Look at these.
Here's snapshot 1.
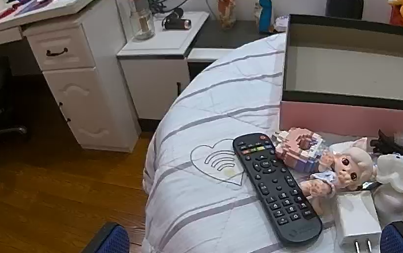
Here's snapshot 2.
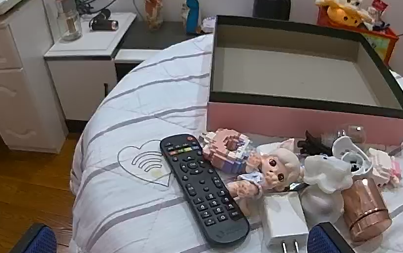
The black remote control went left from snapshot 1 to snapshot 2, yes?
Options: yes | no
yes

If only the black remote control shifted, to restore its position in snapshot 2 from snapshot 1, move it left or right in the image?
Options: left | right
left

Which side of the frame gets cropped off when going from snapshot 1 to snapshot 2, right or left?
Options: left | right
left

